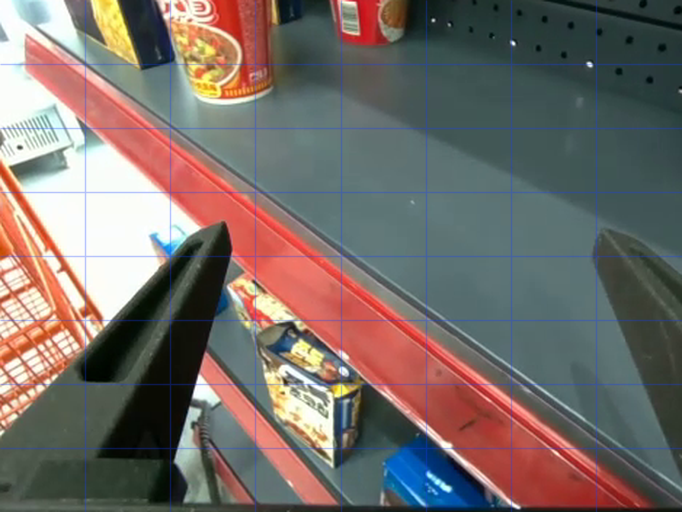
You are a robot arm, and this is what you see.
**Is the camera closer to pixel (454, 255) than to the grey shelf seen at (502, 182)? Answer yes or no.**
yes

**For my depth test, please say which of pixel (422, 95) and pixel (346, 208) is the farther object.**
It would be pixel (422, 95).

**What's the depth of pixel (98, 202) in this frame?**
I'd estimate 67.3 inches.

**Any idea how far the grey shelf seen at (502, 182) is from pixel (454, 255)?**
I get 3.0 inches.

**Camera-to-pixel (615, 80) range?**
About 15.2 inches.

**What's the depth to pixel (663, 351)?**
Somewhere near 3.5 inches.

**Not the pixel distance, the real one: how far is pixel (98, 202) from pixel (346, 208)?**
About 64.7 inches, straight-line.

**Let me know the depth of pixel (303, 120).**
Looks like 14.7 inches.

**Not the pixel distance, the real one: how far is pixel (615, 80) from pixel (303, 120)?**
Roughly 10.4 inches.

